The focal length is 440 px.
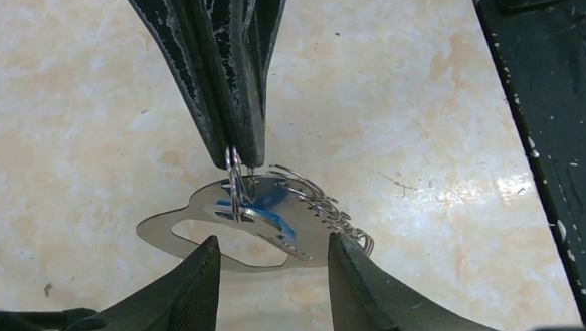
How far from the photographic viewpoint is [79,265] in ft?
1.12

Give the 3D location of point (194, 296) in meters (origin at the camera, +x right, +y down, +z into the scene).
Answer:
(-0.022, 0.029, 0.093)

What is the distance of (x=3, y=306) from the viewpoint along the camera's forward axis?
335mm

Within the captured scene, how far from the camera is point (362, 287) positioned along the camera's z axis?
0.319 ft

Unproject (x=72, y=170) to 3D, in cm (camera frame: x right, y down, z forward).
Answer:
(-19.7, 0.4, 37.9)

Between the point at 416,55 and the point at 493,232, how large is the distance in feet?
0.53

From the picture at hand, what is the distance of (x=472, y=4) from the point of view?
1.284 ft

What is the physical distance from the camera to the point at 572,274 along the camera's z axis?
290 mm

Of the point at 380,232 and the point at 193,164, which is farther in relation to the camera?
the point at 193,164

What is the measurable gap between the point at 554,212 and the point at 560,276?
0.147ft

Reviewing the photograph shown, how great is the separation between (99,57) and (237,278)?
269 millimetres

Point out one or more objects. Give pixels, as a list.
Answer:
- hanging keyring (157, 229)
- fine chain (327, 212)

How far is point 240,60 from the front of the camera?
0.349ft

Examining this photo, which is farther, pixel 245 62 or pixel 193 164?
pixel 193 164

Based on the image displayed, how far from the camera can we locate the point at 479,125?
0.34 meters

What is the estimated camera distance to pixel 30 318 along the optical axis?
0.28 meters

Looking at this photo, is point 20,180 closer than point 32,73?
Yes

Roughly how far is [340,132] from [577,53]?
0.640 feet
